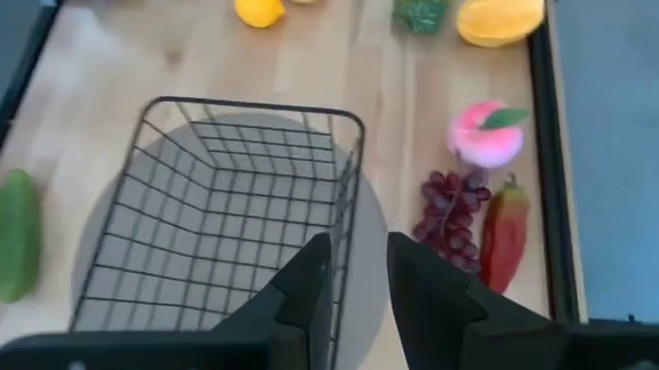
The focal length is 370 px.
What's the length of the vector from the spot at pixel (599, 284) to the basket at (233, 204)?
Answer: 121.6cm
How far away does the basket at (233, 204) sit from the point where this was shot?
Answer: 45.6cm
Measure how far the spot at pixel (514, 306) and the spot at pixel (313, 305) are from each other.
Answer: 3.6cm
